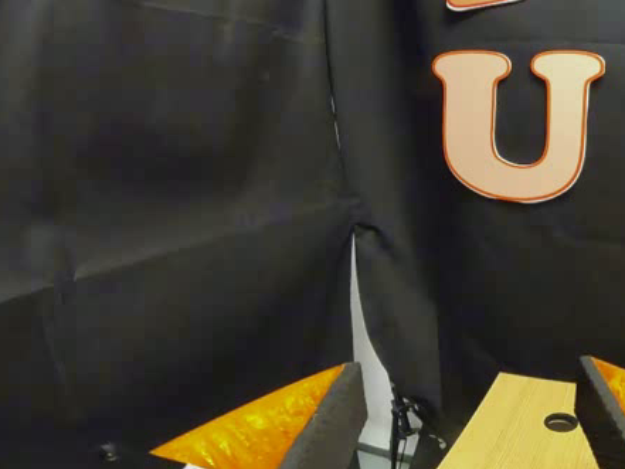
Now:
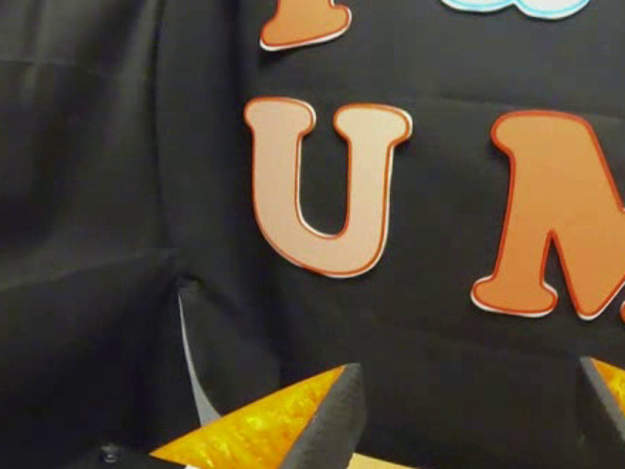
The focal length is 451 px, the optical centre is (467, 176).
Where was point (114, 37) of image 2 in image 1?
[289, 3]
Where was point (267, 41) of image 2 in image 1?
[453, 3]
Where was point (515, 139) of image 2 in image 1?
out of view
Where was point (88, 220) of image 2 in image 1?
[283, 169]
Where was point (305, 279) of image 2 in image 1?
[495, 210]
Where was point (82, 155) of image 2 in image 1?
[275, 108]
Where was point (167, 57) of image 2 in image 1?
[339, 22]
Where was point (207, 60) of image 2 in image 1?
[376, 25]
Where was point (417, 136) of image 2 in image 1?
[609, 74]
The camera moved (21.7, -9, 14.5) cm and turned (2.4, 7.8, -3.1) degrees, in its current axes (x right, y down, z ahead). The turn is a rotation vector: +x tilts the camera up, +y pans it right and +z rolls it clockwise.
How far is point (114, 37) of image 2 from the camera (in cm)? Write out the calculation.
In image 1: (289, 3)
Lens distortion: too large to triangulate
Depth by eye ≈ 62.1 cm
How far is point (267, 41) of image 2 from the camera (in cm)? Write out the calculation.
In image 1: (453, 3)
Lens distortion: too large to triangulate
Depth by eye ≈ 70.8 cm
